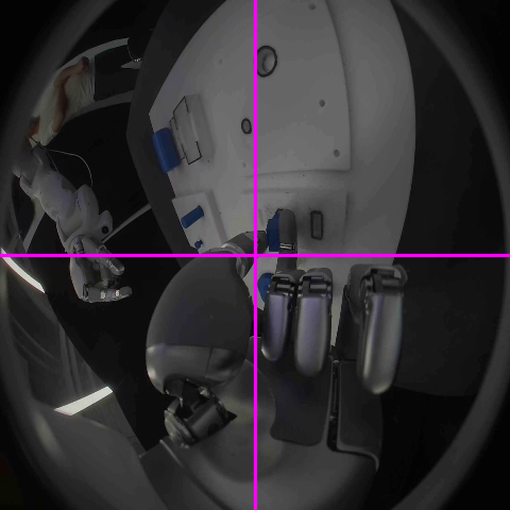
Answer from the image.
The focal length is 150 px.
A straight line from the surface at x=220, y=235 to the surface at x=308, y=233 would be 148 millimetres long.
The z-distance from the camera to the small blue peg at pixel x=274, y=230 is 132 millimetres.
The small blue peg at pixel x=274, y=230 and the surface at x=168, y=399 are 1643 millimetres apart.
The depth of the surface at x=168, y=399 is 968 millimetres.
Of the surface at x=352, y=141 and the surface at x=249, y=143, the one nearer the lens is the surface at x=352, y=141.
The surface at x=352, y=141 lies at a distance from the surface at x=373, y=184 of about 31 millimetres.
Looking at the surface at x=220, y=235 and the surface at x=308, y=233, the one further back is the surface at x=220, y=235.
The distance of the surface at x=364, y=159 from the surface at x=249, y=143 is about 102 millimetres.
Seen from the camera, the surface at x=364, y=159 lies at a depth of 81 millimetres.
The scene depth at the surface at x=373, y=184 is 85 millimetres.
